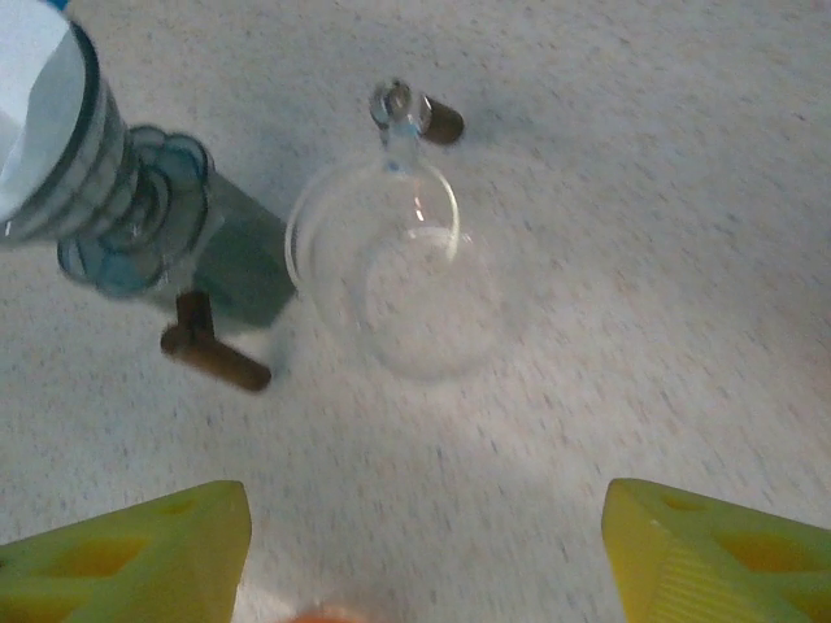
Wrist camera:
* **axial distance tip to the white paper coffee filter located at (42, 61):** 5.2 in
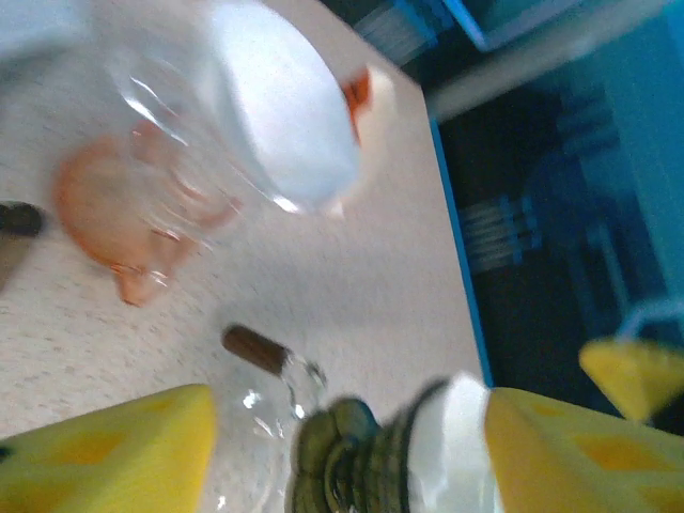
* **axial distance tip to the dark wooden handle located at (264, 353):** 6.2 in
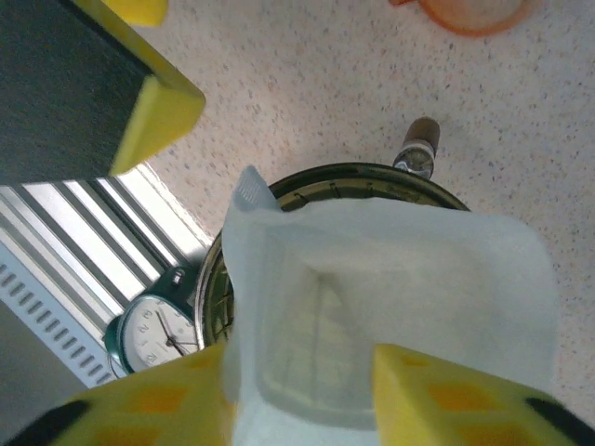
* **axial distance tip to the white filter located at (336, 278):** 1.1 in
